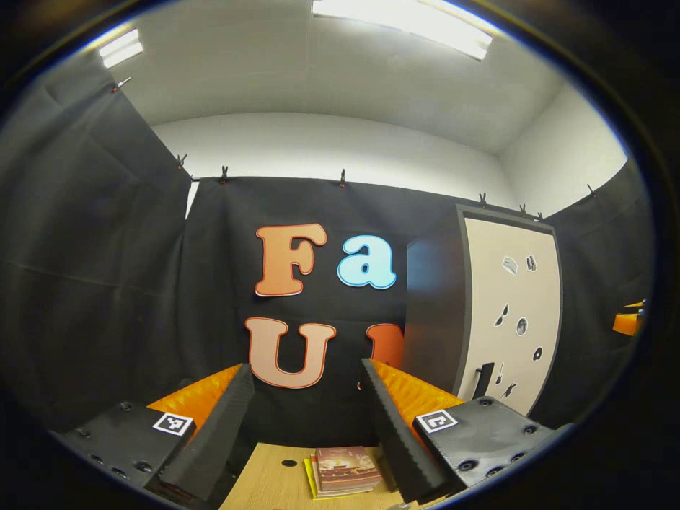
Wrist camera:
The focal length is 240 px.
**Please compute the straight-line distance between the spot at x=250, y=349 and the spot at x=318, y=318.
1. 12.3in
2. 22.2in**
1.

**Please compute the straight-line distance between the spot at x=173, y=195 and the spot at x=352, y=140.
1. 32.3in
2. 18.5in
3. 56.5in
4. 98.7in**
3.

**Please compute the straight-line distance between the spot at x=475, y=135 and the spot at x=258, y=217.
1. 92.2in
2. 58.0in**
1.

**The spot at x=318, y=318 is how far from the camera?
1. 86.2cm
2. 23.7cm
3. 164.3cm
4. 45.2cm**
1.

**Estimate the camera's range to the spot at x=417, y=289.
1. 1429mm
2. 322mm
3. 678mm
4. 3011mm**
3.

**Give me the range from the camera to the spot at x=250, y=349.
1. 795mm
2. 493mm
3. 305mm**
1.

